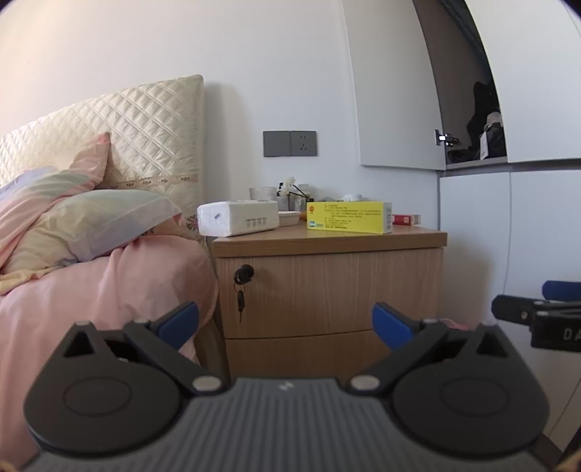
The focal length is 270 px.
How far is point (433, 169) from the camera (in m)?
0.857
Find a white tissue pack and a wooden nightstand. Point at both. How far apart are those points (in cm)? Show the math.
White tissue pack: at (236, 217), depth ≈ 44.5 cm
Wooden nightstand: at (315, 285), depth ≈ 42.7 cm
Difference in the image plane ≈ 17.2 cm
Depth difference = 44.5 - 42.7 = 1.8 cm
Straight-line distance = √(difference in the image plane² + depth difference²) = √(17.2² + 1.8²) = 17.3 cm
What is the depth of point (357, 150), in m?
0.836
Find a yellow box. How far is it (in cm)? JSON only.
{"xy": [360, 217], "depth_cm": 44.4}
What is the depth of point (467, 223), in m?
0.743
